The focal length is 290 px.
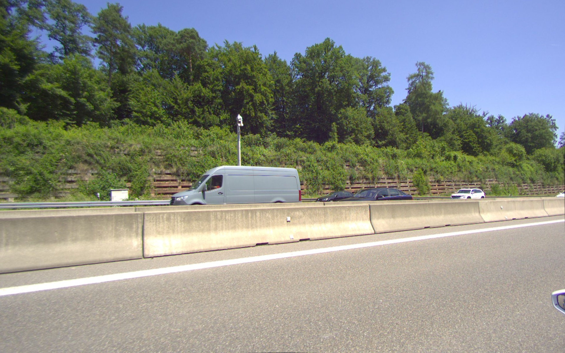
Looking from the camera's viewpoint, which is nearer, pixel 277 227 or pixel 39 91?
pixel 277 227

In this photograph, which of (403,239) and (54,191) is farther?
(54,191)

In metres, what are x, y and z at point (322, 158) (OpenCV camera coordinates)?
(4.96, -2.48, 37.47)

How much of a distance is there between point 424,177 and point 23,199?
49003 millimetres

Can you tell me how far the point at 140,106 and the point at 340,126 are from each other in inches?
1424

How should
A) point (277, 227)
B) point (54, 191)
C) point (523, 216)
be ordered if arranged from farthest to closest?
point (54, 191)
point (523, 216)
point (277, 227)

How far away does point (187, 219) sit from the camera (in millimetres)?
5962

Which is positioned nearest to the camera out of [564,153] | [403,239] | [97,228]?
[97,228]

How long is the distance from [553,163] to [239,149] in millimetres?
84296

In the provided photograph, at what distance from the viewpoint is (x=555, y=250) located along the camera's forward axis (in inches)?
254

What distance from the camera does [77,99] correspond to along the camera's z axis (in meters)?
41.0

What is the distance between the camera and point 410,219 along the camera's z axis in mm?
9394

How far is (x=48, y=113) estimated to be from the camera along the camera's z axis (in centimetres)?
4016

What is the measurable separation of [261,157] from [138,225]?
1083 inches

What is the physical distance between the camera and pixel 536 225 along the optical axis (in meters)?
10.2

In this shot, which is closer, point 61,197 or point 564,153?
point 61,197

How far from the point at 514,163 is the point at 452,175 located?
26.1 meters

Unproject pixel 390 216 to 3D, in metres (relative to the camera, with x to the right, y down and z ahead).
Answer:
(3.28, 1.13, 9.01)

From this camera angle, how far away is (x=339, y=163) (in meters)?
38.7

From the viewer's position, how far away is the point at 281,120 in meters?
60.6

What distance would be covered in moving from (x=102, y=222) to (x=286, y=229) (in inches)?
150

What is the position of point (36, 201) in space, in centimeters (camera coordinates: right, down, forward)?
(-1634, 146, 1909)

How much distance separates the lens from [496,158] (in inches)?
2393
